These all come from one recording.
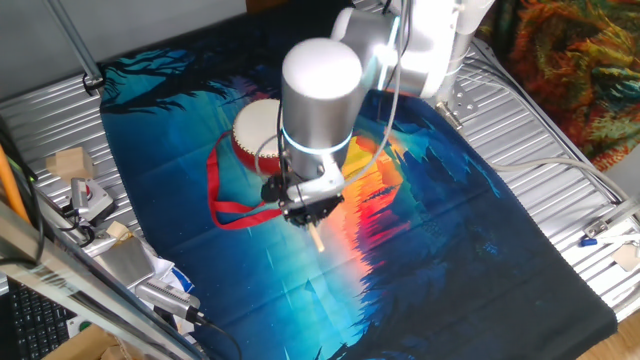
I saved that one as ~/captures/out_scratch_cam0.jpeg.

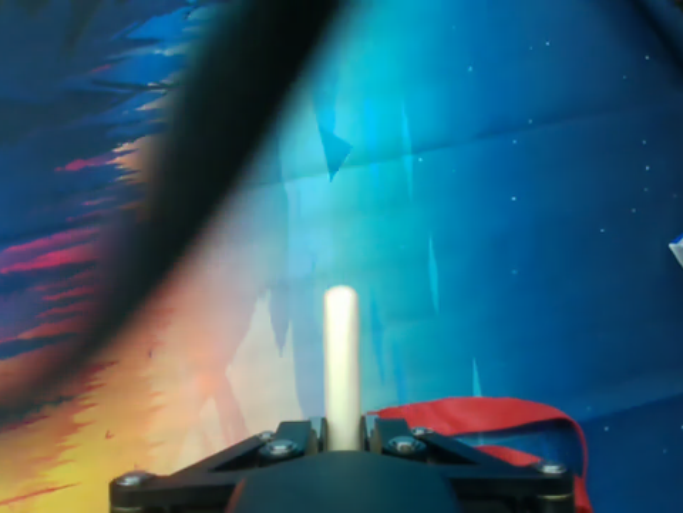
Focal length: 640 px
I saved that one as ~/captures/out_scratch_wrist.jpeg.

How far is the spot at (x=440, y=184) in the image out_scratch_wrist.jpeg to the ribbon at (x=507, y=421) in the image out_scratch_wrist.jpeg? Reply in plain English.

174 millimeters or so.

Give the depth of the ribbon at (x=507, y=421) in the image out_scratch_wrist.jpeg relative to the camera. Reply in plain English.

It's roughly 456 millimeters from the lens.

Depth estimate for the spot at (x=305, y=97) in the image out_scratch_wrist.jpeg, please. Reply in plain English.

That's 445 millimeters.

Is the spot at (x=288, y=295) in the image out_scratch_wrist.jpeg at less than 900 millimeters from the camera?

yes

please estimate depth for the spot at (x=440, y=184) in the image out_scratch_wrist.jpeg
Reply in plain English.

Roughly 453 millimeters from the viewpoint.

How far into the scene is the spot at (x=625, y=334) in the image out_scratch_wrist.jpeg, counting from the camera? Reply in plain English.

About 465 millimeters.

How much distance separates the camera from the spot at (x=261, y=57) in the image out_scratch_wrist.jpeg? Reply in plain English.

I'd estimate 442 millimeters.

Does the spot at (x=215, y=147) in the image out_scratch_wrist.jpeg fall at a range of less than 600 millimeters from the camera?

yes

